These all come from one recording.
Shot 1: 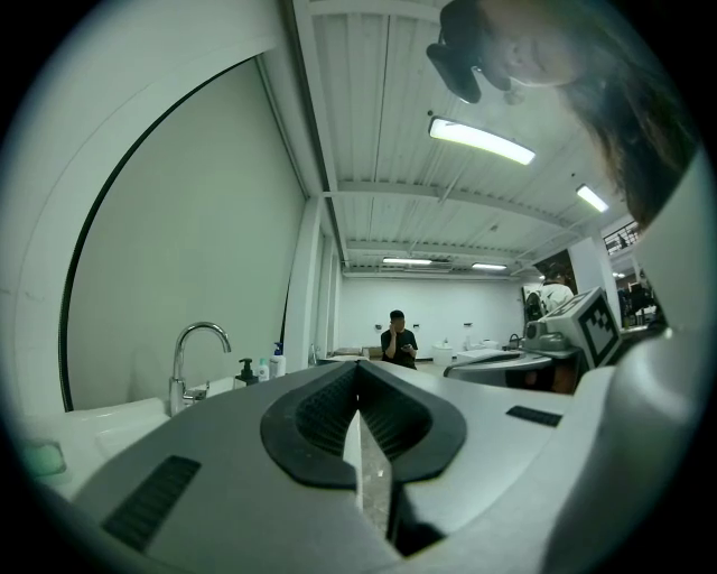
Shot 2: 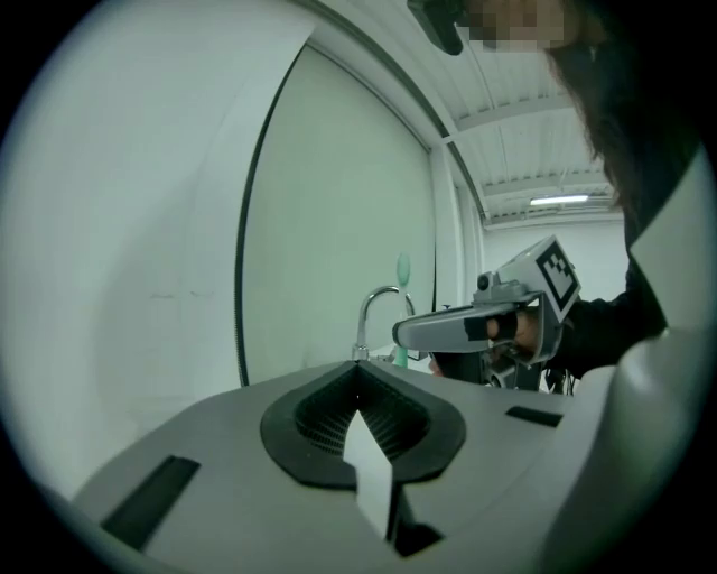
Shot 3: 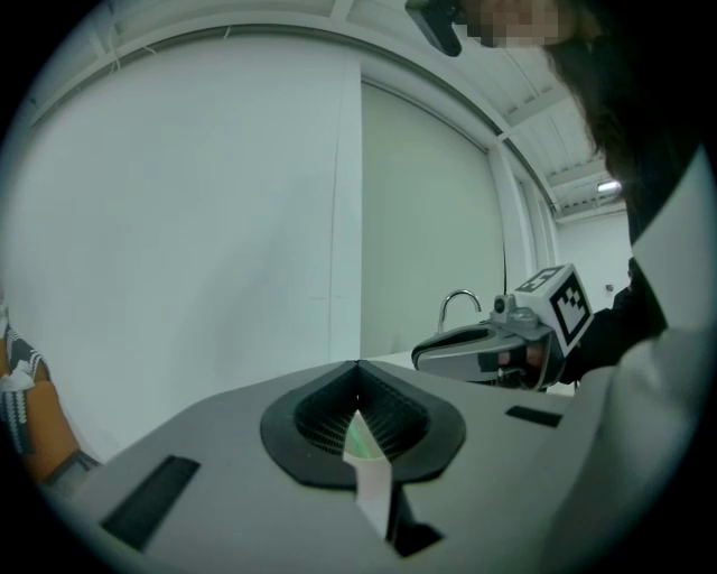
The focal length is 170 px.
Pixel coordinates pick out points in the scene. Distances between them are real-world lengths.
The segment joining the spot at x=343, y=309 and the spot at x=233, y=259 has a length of thirty-four centimetres.
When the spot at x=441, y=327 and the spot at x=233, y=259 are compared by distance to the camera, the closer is the spot at x=233, y=259.
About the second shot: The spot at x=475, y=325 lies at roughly eleven centimetres from the camera.
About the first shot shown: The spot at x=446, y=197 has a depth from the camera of two hundred centimetres.
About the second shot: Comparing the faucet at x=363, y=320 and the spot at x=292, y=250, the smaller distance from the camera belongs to the faucet at x=363, y=320.
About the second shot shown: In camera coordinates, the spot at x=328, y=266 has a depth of sixty-four centimetres.
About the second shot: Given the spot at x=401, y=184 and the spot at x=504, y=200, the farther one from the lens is the spot at x=504, y=200.
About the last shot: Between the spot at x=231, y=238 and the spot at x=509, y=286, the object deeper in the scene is the spot at x=509, y=286.
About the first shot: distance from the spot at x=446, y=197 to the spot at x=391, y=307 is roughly two hundred ninety-four centimetres
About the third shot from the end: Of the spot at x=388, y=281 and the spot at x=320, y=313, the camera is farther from the spot at x=388, y=281.
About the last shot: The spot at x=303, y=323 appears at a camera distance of forty-five centimetres.
